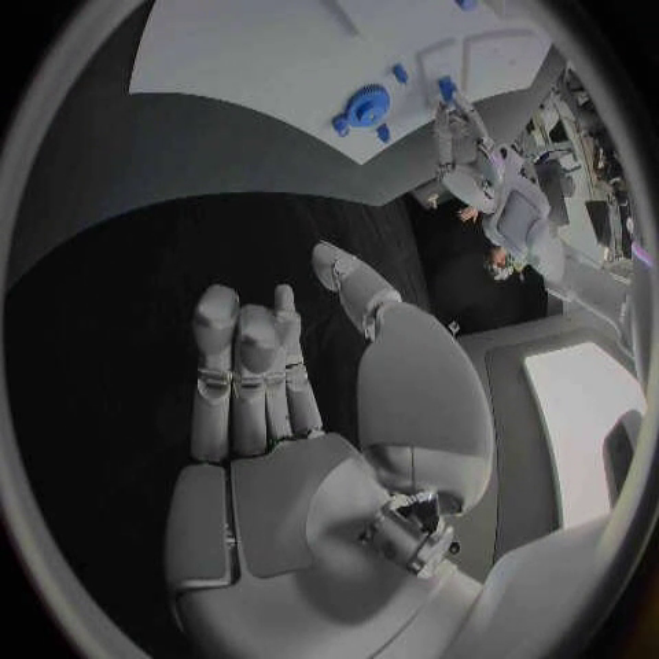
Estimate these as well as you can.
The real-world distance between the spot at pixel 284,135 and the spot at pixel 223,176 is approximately 9.4 centimeters.
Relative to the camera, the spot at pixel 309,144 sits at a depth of 22.8 centimeters.
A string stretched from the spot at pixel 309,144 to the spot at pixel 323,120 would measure 5.2 centimeters.
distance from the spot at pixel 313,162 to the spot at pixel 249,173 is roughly 11.7 centimeters
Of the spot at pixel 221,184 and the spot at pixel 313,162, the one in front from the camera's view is the spot at pixel 221,184.
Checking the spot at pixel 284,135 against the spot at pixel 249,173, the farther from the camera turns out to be the spot at pixel 249,173.
